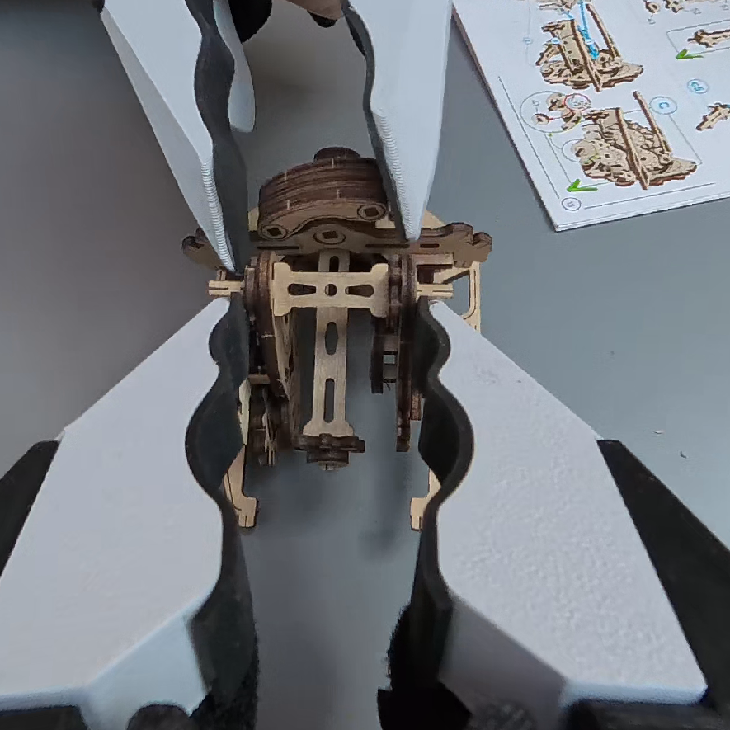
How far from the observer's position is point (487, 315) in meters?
0.215

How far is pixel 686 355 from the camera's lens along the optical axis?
204mm

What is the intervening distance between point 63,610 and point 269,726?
0.108 metres

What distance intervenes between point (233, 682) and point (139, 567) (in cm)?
1.8

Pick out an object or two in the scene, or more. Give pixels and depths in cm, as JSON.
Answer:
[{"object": "open instruction booklet", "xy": [663, 45], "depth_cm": 27.5}]

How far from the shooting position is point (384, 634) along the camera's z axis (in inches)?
6.60

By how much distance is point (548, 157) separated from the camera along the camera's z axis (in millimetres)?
248

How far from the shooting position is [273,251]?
156mm

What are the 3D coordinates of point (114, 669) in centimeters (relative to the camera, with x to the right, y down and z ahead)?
(-2.4, 2.9, 6.4)

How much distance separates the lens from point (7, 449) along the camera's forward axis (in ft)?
0.652

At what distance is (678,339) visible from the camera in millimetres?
207

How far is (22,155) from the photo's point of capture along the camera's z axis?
265mm

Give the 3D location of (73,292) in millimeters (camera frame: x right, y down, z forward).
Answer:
(-102, -25, 228)
